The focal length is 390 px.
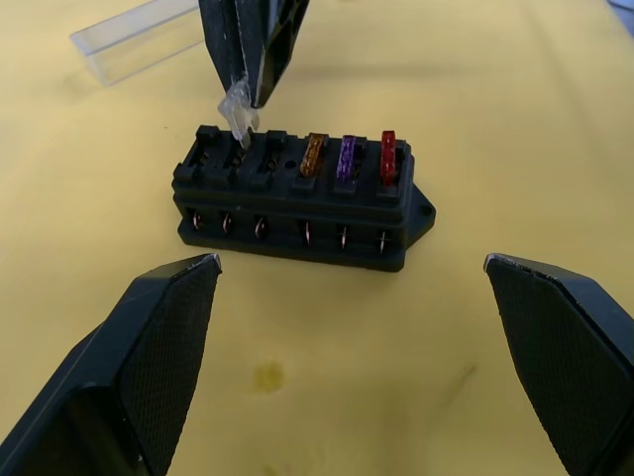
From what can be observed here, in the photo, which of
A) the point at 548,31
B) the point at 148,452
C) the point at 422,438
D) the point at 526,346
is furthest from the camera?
the point at 548,31

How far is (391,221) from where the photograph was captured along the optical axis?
0.448 ft

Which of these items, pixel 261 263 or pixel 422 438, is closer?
pixel 422 438

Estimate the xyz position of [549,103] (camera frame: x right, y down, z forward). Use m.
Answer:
(0.119, -0.068, 0.197)

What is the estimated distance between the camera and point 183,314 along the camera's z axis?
0.258ft

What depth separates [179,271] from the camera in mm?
83

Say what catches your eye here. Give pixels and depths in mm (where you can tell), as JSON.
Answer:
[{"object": "yellow mat", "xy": [515, 120]}, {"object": "clear cover", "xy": [138, 40]}, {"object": "fuse box", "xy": [302, 203], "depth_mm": 140}]

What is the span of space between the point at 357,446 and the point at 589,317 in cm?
7.7

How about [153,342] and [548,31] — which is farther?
[548,31]

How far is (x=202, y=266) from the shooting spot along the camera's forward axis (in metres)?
0.092

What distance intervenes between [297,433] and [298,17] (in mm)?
128

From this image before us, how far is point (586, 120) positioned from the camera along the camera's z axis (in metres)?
0.187

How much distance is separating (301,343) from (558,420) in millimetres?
81

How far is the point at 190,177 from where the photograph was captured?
0.147 m

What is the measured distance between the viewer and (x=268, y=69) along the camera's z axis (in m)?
0.119

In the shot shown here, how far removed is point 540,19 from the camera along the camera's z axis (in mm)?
245

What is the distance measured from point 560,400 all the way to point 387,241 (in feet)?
0.255

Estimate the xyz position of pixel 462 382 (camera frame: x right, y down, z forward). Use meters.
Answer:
(0.045, 0.045, 0.119)
